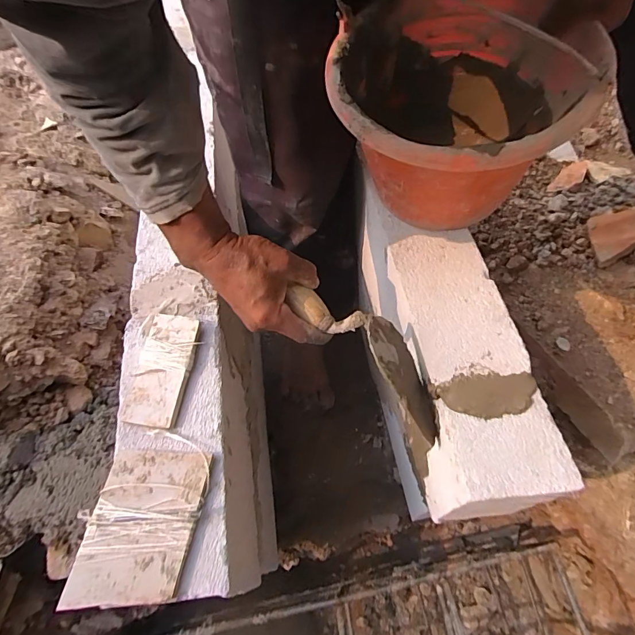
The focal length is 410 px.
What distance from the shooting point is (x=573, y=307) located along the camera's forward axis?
0.671 metres

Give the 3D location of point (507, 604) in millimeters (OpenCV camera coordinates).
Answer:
(485, 735, 1054)

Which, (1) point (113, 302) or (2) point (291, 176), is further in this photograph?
(1) point (113, 302)

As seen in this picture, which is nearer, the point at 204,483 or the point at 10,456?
the point at 204,483

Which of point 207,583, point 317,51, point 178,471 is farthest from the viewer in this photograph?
point 317,51

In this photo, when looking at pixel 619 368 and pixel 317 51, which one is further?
pixel 619 368

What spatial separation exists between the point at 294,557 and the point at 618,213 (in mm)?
853

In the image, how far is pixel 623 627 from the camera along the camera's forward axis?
794 millimetres

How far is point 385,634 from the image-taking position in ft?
3.468

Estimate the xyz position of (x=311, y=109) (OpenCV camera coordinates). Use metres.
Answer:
(-0.007, -0.227, 0.449)

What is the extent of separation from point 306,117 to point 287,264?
0.189 m

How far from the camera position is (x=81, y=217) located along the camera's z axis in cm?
86.7

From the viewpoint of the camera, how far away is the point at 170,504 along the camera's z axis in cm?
34.0

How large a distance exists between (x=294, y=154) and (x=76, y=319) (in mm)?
514

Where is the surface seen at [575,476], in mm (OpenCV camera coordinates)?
(215, 133, 345)

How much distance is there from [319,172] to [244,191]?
123mm

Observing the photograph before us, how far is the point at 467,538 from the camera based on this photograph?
1.123 m

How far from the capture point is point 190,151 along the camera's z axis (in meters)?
0.318

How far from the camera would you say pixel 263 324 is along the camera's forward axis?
0.373m

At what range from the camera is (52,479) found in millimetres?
599

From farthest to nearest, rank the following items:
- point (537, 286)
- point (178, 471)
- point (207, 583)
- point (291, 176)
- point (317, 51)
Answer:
1. point (537, 286)
2. point (291, 176)
3. point (317, 51)
4. point (178, 471)
5. point (207, 583)

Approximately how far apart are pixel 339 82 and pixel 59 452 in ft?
2.090

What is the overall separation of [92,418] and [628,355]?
84.8cm
